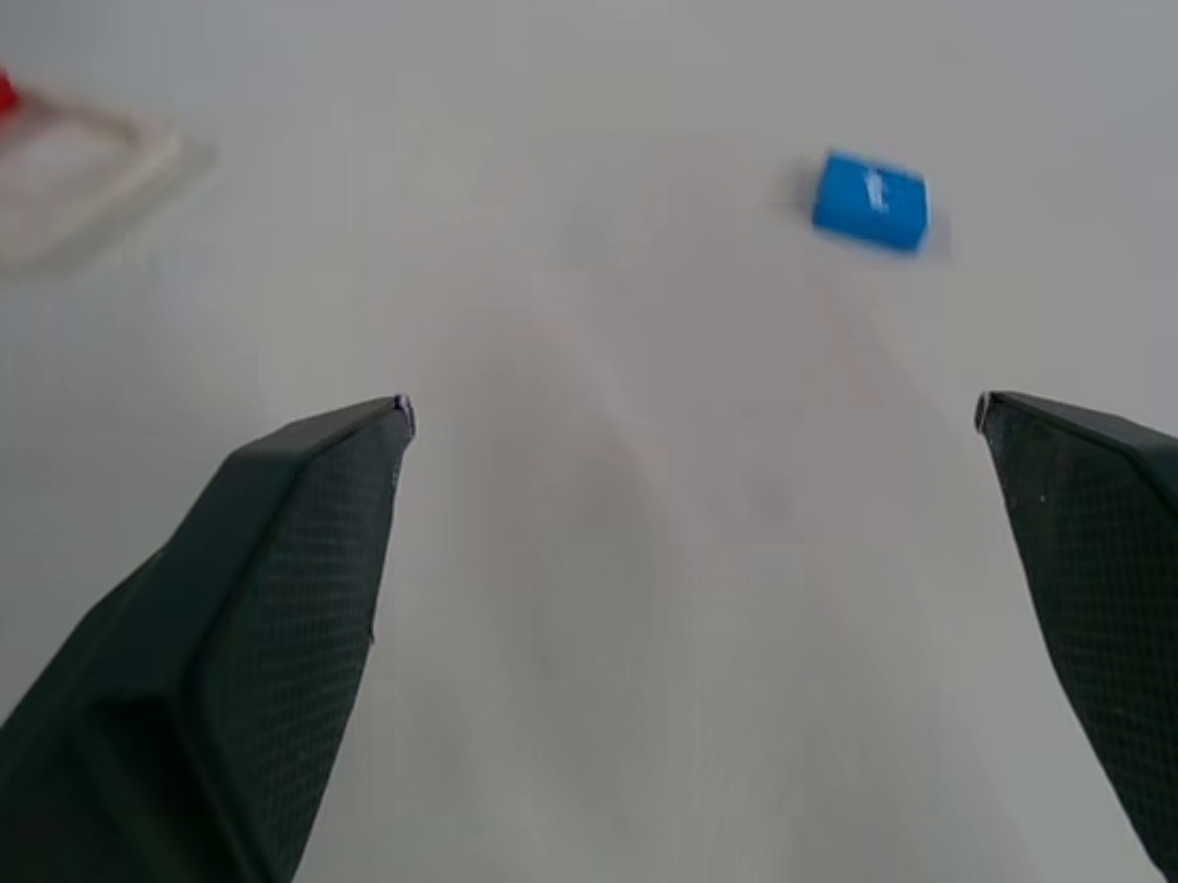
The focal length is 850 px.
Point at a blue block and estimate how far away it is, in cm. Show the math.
Pixel: (865, 201)
Edge pixels: (820, 187), (929, 218)
Apparent span = √((929 − 820)² + (218 − 187)²) = 113 px
Actual span ≈ 3.1 cm
Distance from the camera = focal length × actual span / apparent span = 850 × 3.1 / 113 = 23.3 cm
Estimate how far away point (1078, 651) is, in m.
0.081
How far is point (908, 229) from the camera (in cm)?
23.1
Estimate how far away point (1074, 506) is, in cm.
8.2
